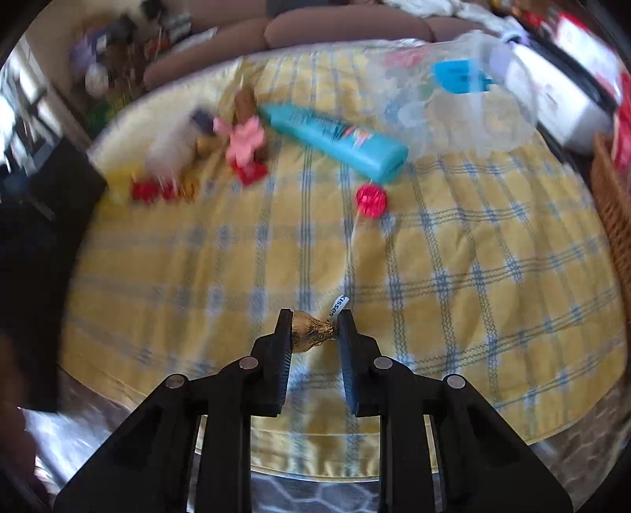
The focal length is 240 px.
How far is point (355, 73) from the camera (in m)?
0.264
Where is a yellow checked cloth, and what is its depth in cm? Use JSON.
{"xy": [453, 276], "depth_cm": 13.5}
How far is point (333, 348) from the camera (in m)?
0.128
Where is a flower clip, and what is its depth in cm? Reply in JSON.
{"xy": [245, 142], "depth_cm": 19.5}
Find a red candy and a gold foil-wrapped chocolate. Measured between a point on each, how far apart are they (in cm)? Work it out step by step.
Red candy: at (370, 201), depth ≈ 15.6 cm
Gold foil-wrapped chocolate: at (310, 330), depth ≈ 12.0 cm
Gap across the image ≈ 8.4 cm
Depth gap = 15.6 − 12.0 = 3.6 cm
Distance = √(gap across the image² + depth gap²) = √(8.4² + 3.6²) = 9.1 cm
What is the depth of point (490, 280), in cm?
12.8
